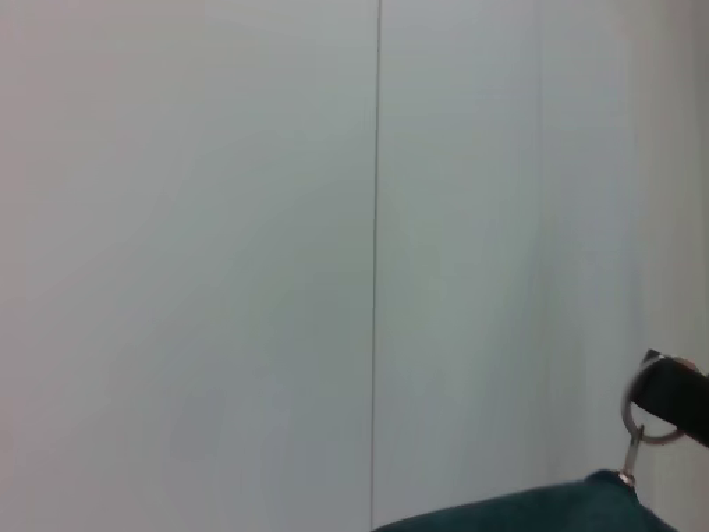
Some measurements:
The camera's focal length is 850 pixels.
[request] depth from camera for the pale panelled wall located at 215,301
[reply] It's roughly 58.7 cm from the lens.
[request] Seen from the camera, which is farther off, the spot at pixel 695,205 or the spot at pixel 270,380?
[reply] I think the spot at pixel 695,205.
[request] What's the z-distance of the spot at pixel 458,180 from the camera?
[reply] That's 86.8 cm.
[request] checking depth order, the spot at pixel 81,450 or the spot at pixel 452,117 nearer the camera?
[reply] The spot at pixel 81,450, I think.
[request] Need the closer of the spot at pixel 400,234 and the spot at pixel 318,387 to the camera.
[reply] The closer one is the spot at pixel 318,387.
